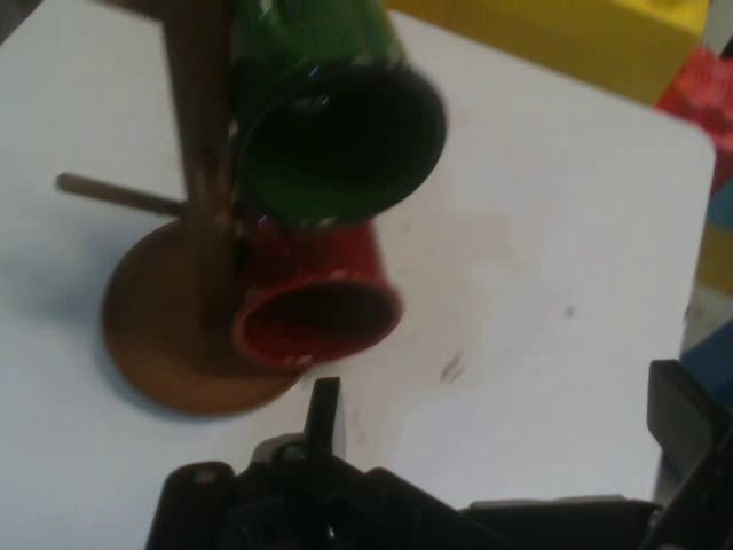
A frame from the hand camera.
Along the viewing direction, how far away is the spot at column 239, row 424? 0.447 metres
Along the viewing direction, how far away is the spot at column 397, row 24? 0.634 metres
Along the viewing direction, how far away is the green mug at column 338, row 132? 0.324 metres
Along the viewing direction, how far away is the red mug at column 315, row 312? 0.445 metres
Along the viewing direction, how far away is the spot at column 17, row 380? 0.440 metres
